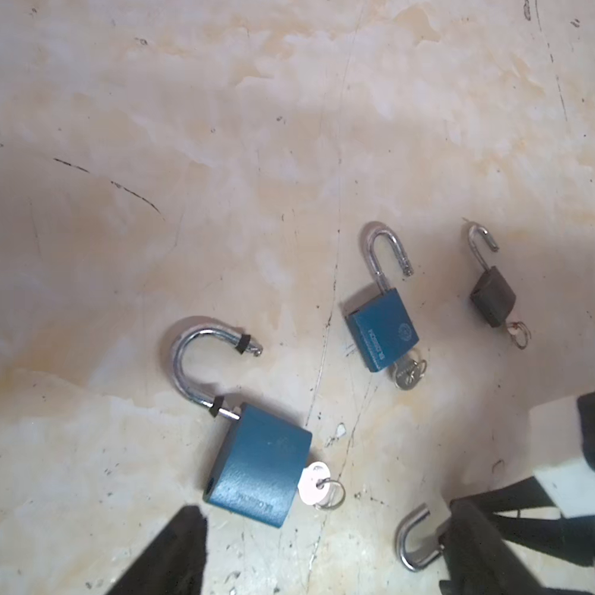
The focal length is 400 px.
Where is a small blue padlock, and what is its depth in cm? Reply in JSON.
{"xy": [379, 323], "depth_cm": 23.2}
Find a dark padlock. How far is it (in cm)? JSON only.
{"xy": [494, 298], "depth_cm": 28.0}
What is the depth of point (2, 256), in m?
0.168
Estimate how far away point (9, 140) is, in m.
0.175
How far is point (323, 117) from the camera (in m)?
0.250
